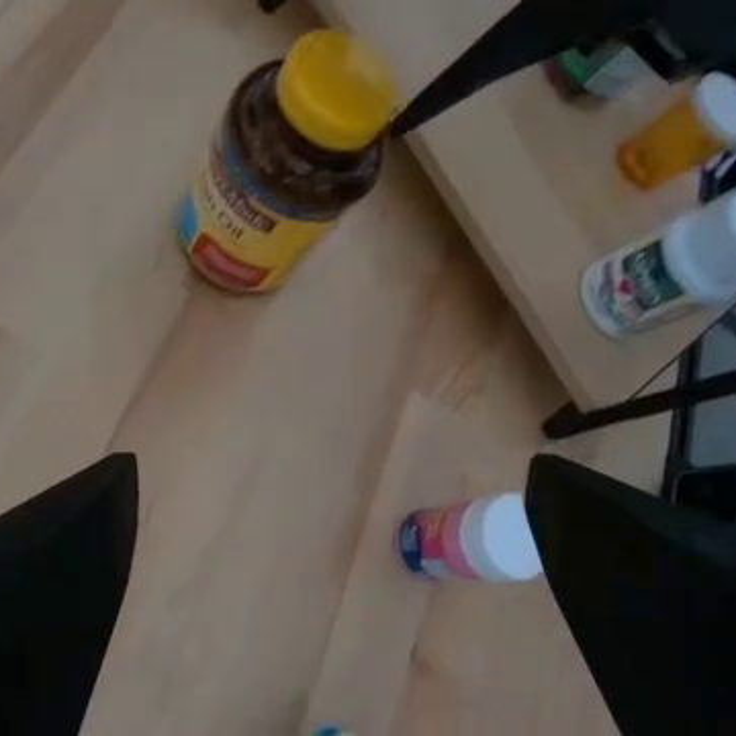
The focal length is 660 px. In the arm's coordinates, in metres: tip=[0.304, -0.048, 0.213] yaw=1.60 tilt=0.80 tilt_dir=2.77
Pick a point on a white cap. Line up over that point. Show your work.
White cap: pixel (501, 548)
Going straight down, the gripper lands at: (123, 583)
Offset right in the picture: about 0.150 m
Offset up in the picture: about 0.013 m
Picture right, in the arm's axes = (cos(yaw), sin(yaw)) = (cos(1.60), sin(1.60)) = (-0.029, 1.000)
Picture up, in the arm's axes = (-sin(yaw), cos(yaw)) = (-1.000, -0.029)
Move = offset right * picture right + offset up * picture up = 0.150 * (-0.029, 1.000) + 0.013 * (-1.000, -0.029) = (-0.017, 0.150) m
Target = tip + move = (0.304, -0.048) + (-0.017, 0.150) = (0.287, 0.102) m
Distance to move = sqrt((-0.017)^2 + 0.150^2) = 0.151 m
Lined up before moving (within 0.02 m)? 0.151 >= 0.02, so no
